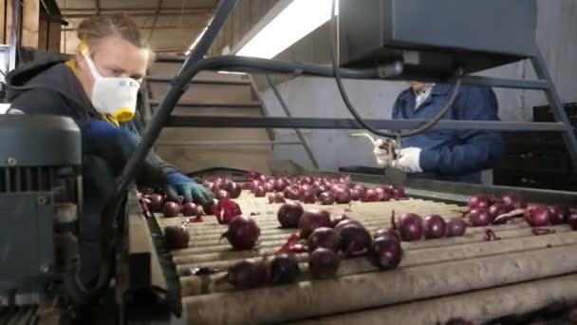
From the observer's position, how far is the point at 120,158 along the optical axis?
6.79 ft

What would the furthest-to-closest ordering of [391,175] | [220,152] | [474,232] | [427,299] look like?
[220,152] → [391,175] → [474,232] → [427,299]

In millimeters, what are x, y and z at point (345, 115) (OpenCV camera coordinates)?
(963, -788, 7820)

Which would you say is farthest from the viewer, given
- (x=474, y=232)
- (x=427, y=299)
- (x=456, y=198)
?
(x=456, y=198)

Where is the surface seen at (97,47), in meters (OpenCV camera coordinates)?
(-0.81, -0.49, 1.98)

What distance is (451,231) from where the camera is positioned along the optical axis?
4.82 feet

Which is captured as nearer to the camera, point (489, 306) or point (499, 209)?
point (489, 306)

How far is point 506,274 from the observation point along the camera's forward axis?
1176 mm

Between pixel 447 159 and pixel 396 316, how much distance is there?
6.72ft

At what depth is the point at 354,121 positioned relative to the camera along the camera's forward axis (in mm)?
1479

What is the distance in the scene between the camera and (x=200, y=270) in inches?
41.8

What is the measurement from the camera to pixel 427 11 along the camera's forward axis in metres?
1.16

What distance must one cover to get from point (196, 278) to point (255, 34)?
9.04 ft

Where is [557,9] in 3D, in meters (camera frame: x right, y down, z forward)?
(2.86, -1.63, 4.95)

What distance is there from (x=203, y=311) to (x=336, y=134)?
7.16 metres

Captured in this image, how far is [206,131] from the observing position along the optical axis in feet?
14.6

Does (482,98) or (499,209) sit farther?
(482,98)

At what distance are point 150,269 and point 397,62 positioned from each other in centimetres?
81

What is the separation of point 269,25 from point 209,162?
152cm

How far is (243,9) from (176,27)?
3030 millimetres

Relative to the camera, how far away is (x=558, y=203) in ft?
6.54

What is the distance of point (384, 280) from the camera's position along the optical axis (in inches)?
41.7
